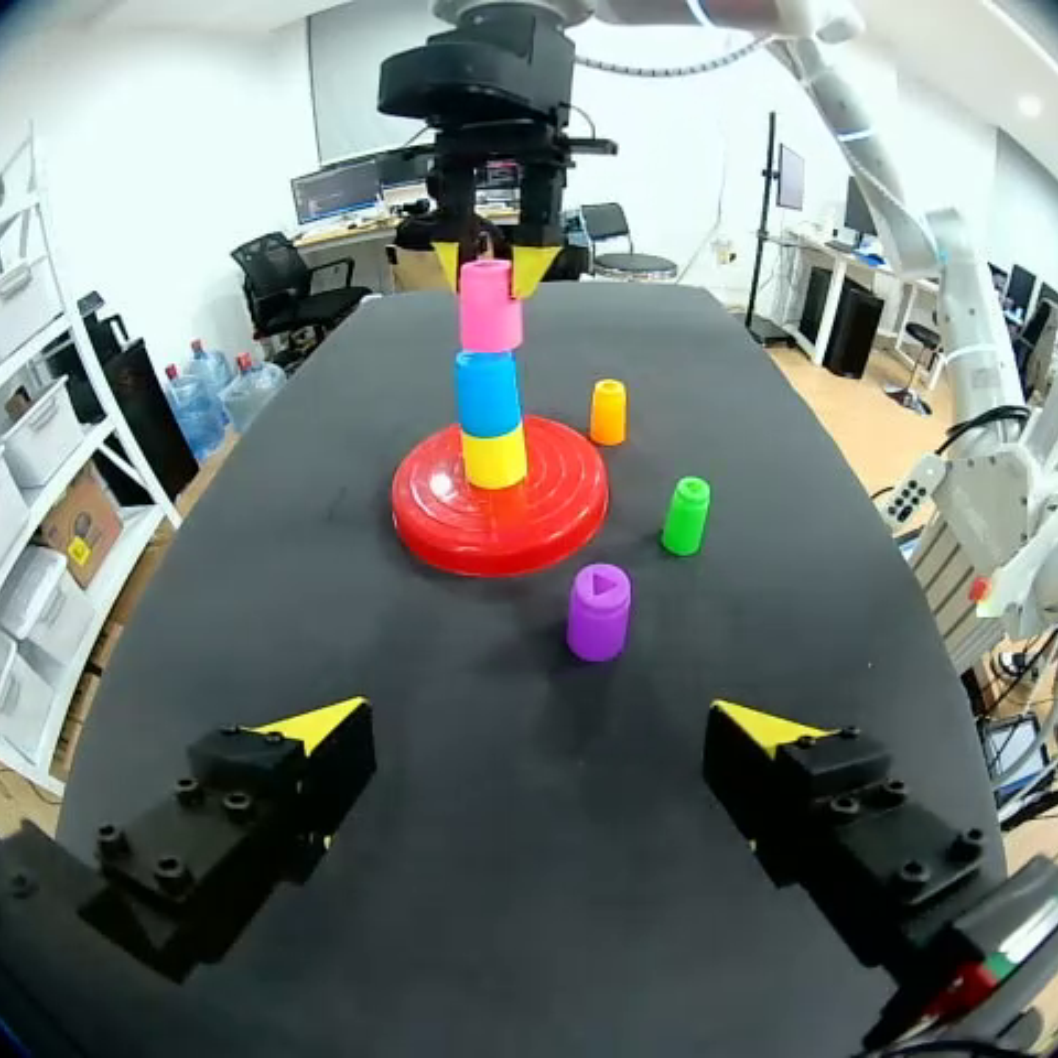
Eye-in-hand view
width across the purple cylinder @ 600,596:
32 millimetres
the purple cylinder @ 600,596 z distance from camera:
240 millimetres
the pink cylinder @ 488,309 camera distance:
254 millimetres
